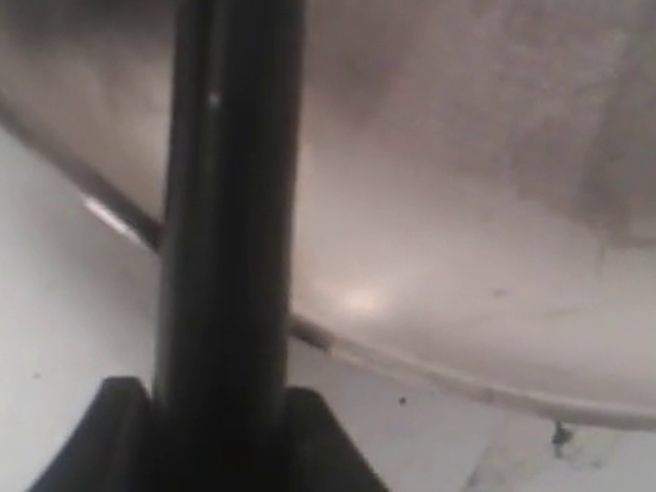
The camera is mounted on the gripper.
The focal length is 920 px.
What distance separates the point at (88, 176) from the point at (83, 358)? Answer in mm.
Around 30mm.
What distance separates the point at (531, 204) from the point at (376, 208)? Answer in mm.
Around 23mm.
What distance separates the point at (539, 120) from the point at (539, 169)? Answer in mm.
Around 7mm.
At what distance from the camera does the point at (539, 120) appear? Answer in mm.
Around 132mm.
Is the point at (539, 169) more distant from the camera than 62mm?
Yes.
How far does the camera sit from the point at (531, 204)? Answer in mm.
Around 136mm.
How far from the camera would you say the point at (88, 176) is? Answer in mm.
Around 123mm.
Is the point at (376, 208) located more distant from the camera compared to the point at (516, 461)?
No.
